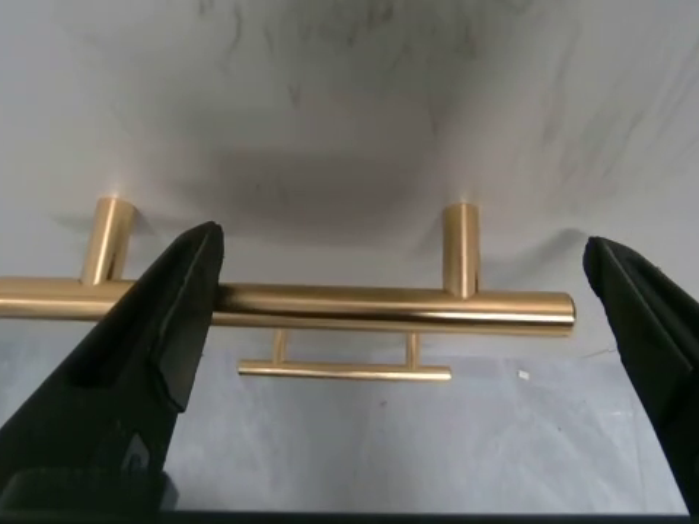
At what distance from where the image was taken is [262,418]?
47.9 centimetres

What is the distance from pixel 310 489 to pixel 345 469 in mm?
42

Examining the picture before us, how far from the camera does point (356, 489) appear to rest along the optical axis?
18.40 inches

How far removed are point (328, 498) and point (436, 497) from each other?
0.11 metres

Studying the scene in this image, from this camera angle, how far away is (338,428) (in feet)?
1.54

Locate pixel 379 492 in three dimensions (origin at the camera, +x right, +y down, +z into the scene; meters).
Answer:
(0.030, 0.227, 0.466)

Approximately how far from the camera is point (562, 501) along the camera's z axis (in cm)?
45.6

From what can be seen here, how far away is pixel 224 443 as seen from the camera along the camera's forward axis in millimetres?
479

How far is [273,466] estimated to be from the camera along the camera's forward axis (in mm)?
475

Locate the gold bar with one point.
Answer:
(345, 304)

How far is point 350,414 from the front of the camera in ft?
1.53

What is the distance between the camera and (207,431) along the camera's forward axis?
1.571 feet

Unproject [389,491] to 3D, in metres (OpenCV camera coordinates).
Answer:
(0.039, 0.225, 0.463)
